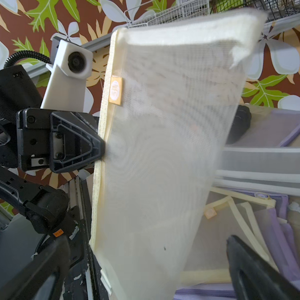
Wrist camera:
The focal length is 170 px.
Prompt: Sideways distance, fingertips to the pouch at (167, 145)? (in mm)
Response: 14 mm to the right.

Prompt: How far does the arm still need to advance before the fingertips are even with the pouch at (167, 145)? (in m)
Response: Roughly 0.041 m ahead of the tips.

